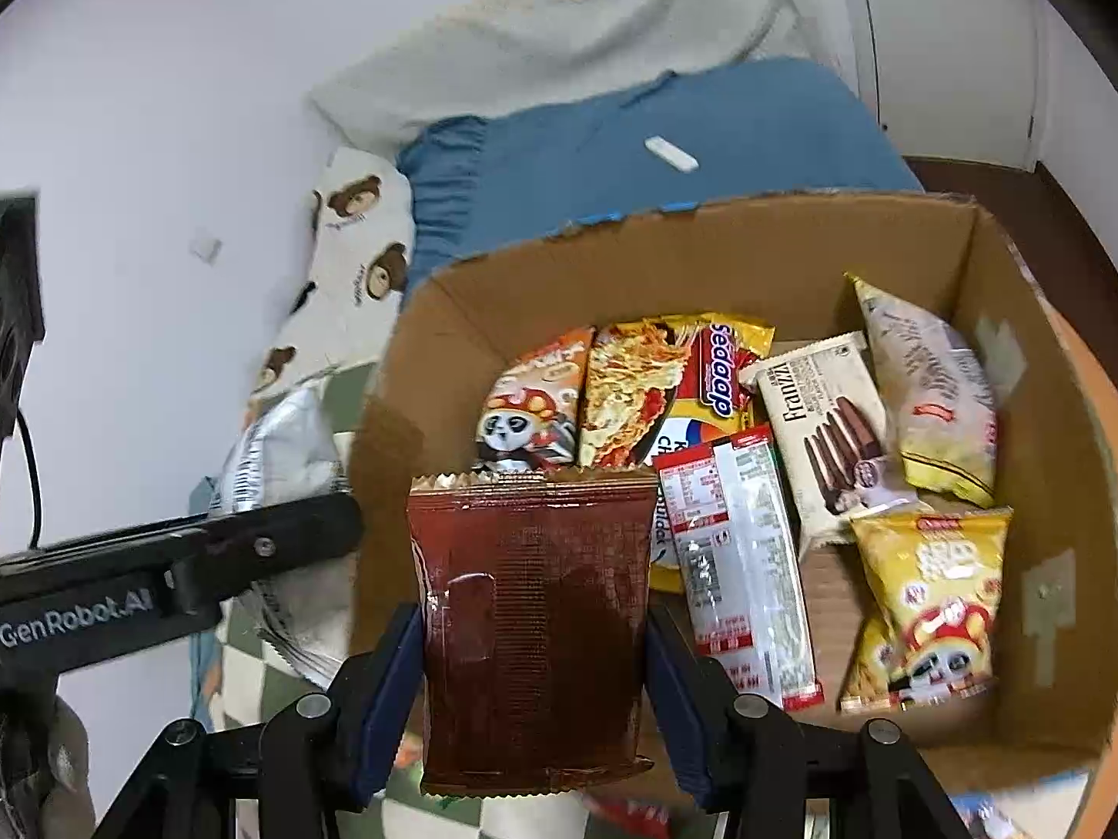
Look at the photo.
Question: Measure the width of the brown packet at <531, 567> from the image. Tell me briefly.
Answer: Maybe 0.048 m.

Question: Along the viewing direction, how far away is the candy bag at <933, 383>? Tell me briefly.
Answer: Its depth is about 0.157 m.

